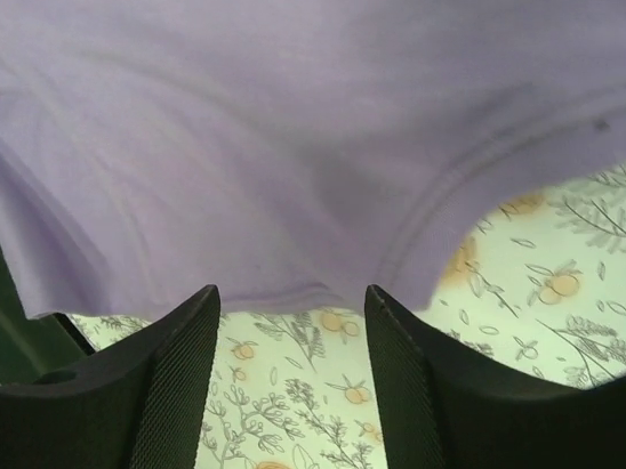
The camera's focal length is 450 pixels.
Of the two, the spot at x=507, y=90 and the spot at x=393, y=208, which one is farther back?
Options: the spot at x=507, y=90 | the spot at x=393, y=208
the spot at x=393, y=208
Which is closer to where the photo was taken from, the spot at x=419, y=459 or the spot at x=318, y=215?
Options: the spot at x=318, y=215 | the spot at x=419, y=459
the spot at x=419, y=459
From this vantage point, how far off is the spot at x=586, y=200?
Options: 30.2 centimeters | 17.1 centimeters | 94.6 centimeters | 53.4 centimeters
17.1 centimeters
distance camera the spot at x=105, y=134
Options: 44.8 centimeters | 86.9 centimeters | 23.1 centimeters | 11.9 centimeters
23.1 centimeters
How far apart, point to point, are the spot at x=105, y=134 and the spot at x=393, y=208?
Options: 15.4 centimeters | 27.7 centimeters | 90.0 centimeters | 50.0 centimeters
15.4 centimeters
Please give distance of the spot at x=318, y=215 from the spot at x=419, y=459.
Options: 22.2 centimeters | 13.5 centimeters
13.5 centimeters
